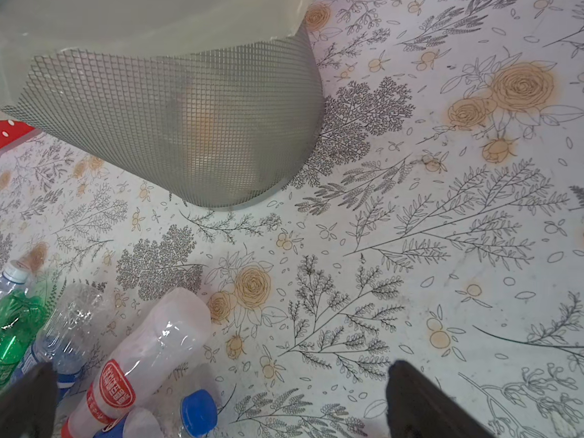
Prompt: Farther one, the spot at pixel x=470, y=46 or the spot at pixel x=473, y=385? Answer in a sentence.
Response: The spot at pixel x=470, y=46, it's more distant.

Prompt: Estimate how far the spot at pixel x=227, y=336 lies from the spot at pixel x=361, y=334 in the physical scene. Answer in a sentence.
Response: I get 12.5cm.

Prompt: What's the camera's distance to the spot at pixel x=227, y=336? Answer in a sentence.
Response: The camera is 33.7cm from the spot at pixel x=227, y=336.

